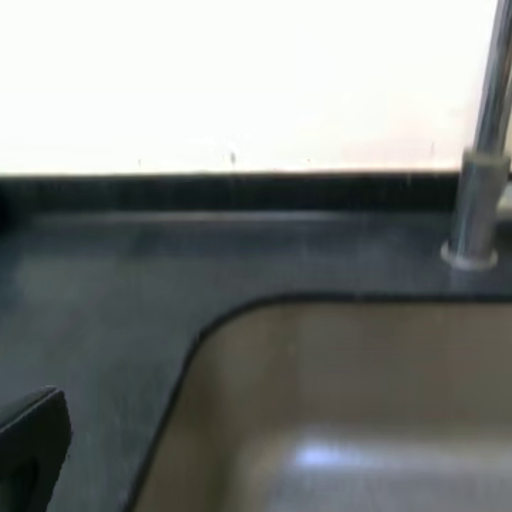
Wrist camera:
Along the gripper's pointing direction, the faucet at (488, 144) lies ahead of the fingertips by 283 mm.
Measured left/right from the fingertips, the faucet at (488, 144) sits 143 mm right.
